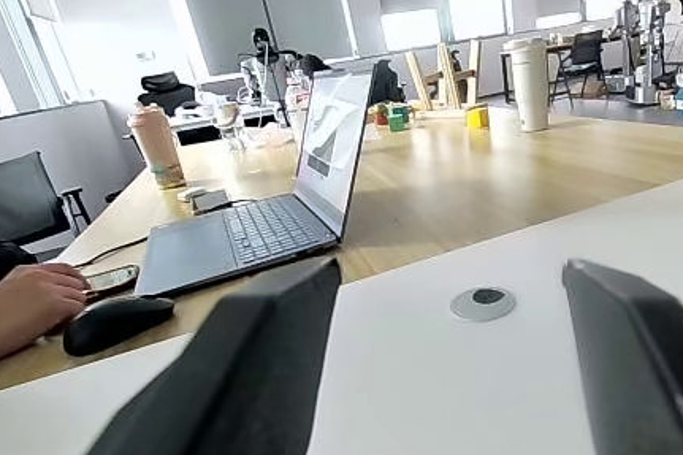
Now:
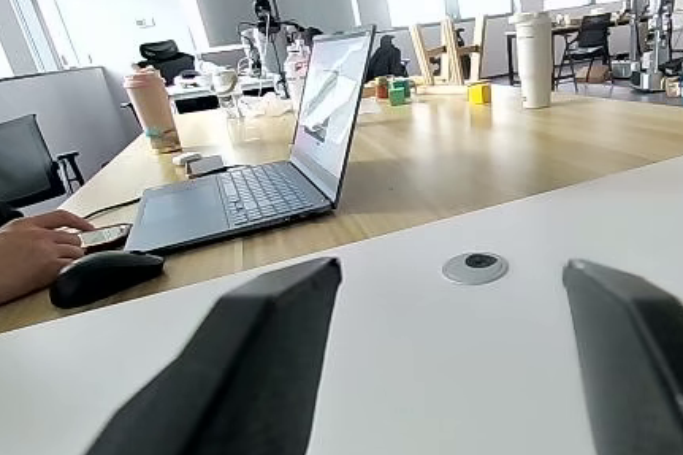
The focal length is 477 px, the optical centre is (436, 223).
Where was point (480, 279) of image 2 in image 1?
[489, 316]
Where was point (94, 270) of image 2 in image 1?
[106, 317]
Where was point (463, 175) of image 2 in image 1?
[466, 203]
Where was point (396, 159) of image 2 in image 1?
[398, 188]
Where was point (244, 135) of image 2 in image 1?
[247, 167]
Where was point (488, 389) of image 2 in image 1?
[502, 431]
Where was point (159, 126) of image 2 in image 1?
[163, 161]
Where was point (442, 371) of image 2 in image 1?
[456, 413]
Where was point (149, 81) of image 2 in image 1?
[153, 119]
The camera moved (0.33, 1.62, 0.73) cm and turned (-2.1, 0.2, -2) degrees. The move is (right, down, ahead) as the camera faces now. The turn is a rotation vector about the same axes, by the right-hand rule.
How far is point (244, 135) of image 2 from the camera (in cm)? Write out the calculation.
Match in image 1: (247, 167)
Lens distortion: small
Without the rotation = (247, 167) rotated by (2.1, -0.2, 2) degrees = (246, 142)
Disparity in y = 142 - 135 = 7 px, too small to triangulate
Estimated depth ≈ 106.1 cm
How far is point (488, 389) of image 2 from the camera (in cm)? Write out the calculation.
Match in image 1: (502, 431)
Lens distortion: small
Without the rotation = (502, 431) rotated by (2.1, -0.2, 2) degrees = (492, 413)
Disparity in y = 413 - 389 = 24 px
Pixels from centre = 413 - 223 = 190 px
Depth = (focal length · move down - pixels from centre · move ahead) / disparity = (477 · 1.62 - 190 · 0.73) / 24 = (772.74 - 138.7) / 24 = 634.04 / 24 = 26.4 cm
